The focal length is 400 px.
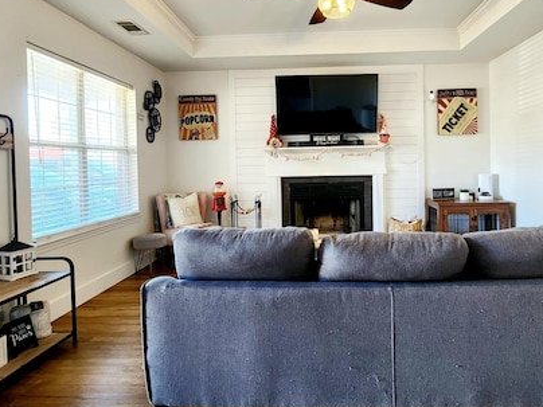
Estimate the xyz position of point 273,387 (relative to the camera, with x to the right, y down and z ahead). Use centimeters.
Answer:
(2, 75, 170)

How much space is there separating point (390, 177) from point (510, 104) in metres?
1.62

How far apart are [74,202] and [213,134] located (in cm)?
211

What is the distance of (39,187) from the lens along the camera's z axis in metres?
3.13

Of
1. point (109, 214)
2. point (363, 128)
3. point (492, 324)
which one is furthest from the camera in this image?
point (363, 128)

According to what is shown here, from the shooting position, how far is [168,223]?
477 centimetres

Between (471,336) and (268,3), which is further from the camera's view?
(268,3)

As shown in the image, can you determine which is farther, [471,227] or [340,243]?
[471,227]

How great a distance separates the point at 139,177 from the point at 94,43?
1.48 metres

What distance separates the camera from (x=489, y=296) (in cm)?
153

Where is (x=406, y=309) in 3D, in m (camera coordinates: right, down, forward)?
(0.55, 0.42, 1.58)

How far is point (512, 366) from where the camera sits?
61.3 inches

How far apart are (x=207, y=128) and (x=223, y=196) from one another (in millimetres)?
975

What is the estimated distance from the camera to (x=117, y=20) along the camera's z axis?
11.1 feet

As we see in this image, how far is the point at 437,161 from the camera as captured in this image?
490 cm

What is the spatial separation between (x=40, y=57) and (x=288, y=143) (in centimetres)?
279

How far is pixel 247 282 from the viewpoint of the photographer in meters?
1.71

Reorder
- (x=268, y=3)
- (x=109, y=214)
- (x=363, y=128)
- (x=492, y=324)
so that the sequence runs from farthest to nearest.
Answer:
(x=363, y=128) → (x=109, y=214) → (x=268, y=3) → (x=492, y=324)

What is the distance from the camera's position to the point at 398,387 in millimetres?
1634

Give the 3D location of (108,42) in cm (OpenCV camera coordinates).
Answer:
(-156, -157, 389)

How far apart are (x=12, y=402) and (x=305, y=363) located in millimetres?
1543

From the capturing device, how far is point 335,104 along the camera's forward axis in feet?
15.8

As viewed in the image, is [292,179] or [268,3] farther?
[292,179]
